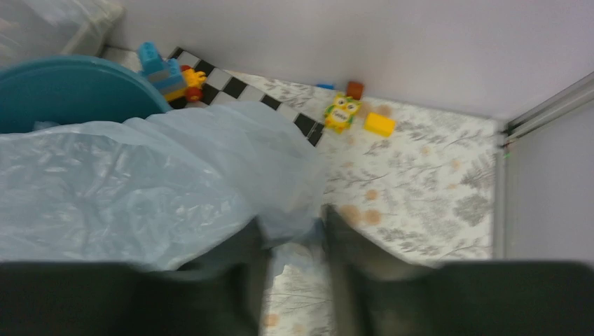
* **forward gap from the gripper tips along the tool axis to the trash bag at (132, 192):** 17 mm
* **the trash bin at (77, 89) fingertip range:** 301 mm
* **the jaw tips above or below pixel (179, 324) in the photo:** above
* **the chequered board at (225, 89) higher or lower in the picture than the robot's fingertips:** higher
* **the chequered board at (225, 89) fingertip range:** 445 mm
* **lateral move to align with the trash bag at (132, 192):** 93 mm to the left
